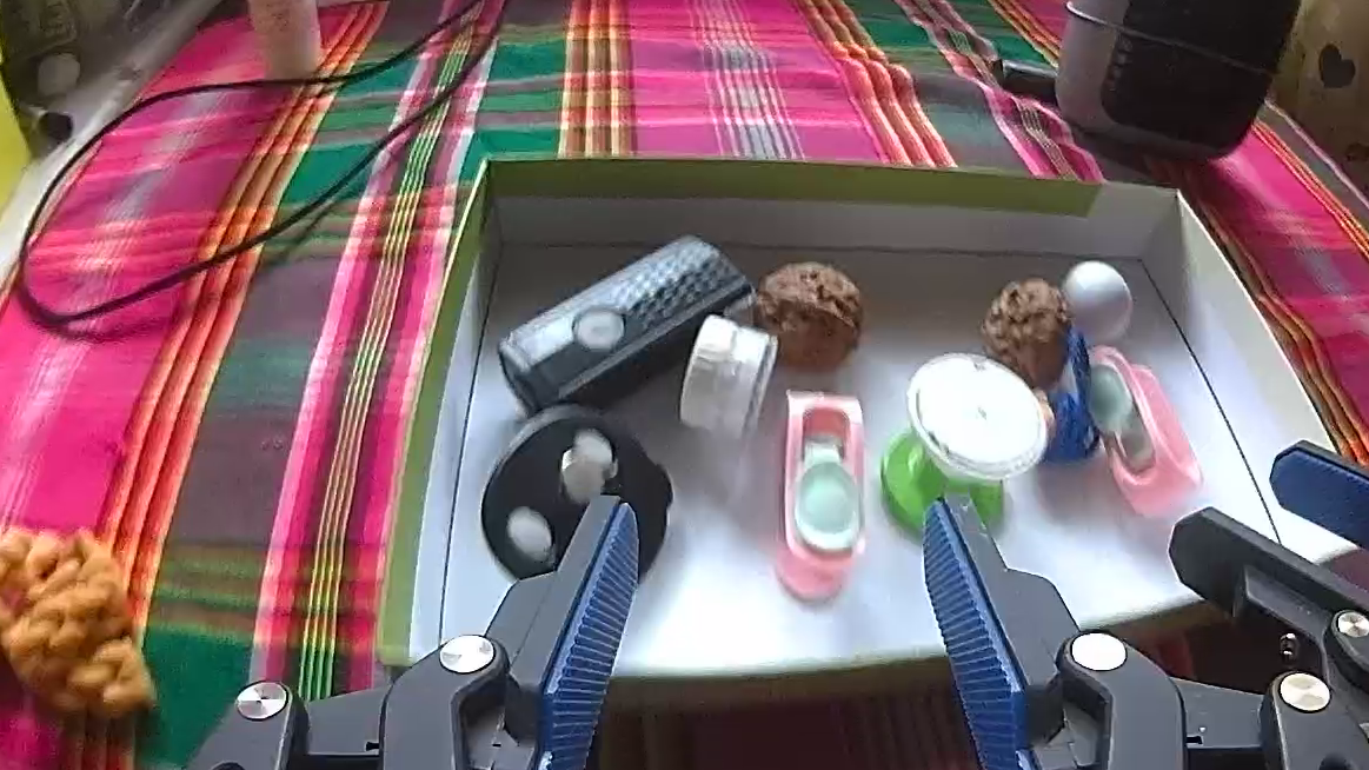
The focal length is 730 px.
Operator: Hey, how wide's the black remote at (592, 347)?
Robot: I'd estimate 1.1 in.
Operator: Can you measure the black remote at (592, 347) to the box at (926, 241)?
Robot: It comes to 4.8 in.
